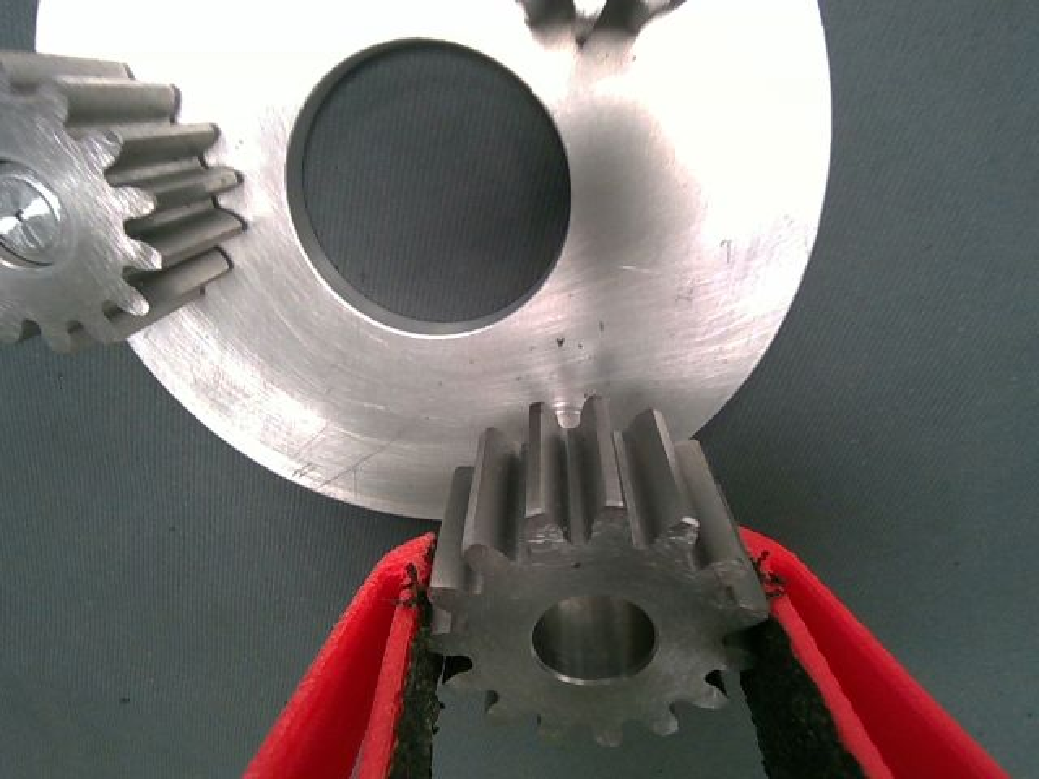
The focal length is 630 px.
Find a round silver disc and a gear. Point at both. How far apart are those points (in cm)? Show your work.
Round silver disc: pixel (694, 122), depth ≈ 10.3 cm
Gear: pixel (593, 585), depth ≈ 7.4 cm
Difference in the image plane ≈ 7.1 cm
Depth difference = 10.3 - 7.4 = 2.9 cm
Distance = sqrt(difference in the image plane^2 + depth difference^2) = sqrt(7.1^2 + 2.9^2) = 7.7 cm
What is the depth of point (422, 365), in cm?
12.3
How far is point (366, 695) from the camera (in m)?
0.071
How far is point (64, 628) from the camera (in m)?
0.167
